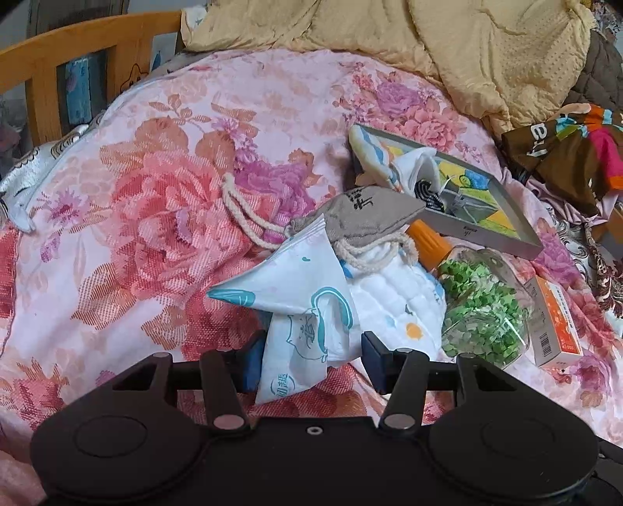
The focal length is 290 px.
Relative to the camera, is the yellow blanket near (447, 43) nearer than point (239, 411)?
no
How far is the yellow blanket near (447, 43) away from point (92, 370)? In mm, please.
1039mm
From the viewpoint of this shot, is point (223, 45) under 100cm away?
yes
